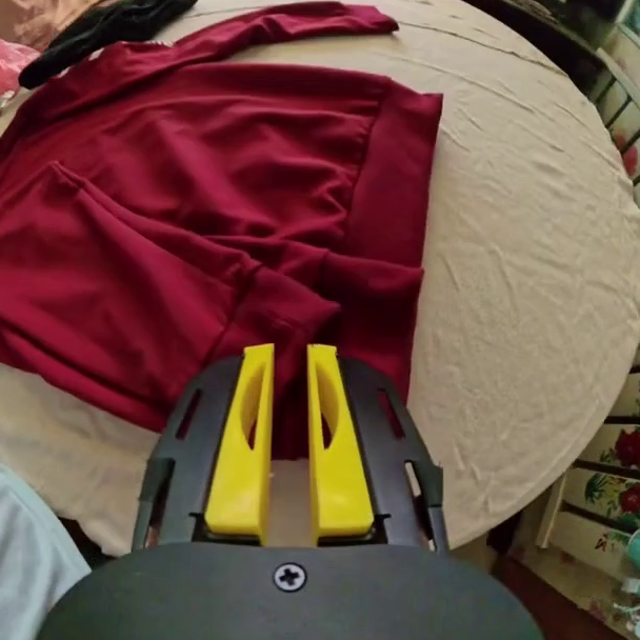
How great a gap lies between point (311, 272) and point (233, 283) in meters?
0.051

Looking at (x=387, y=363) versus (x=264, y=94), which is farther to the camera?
(x=264, y=94)

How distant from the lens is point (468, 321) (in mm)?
201

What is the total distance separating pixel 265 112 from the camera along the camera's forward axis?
0.229 meters

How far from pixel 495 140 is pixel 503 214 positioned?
103 mm

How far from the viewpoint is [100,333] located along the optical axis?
175 millimetres

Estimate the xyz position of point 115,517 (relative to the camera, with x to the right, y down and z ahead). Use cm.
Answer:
(-14.9, 14.4, 15.1)

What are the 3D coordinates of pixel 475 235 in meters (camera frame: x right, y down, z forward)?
(0.127, -0.070, 0.220)

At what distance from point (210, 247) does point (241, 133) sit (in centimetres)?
12.3

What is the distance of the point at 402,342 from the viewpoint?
0.184 metres

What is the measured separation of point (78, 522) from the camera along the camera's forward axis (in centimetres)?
14.5

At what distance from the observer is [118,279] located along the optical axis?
0.611 feet

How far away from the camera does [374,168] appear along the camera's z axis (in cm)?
21.2

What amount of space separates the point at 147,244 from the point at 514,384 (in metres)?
0.287

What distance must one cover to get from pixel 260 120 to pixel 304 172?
0.258 feet

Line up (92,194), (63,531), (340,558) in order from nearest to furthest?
(340,558) → (63,531) → (92,194)

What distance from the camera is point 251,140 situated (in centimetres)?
22.4

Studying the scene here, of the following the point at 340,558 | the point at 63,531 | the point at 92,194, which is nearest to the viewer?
the point at 340,558

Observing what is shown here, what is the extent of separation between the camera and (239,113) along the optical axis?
23.1 cm

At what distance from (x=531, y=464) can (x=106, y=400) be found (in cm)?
31.4

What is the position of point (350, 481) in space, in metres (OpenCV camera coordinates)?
(0.008, 0.039, 0.064)

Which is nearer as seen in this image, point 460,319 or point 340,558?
point 340,558

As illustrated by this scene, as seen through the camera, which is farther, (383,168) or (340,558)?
(383,168)
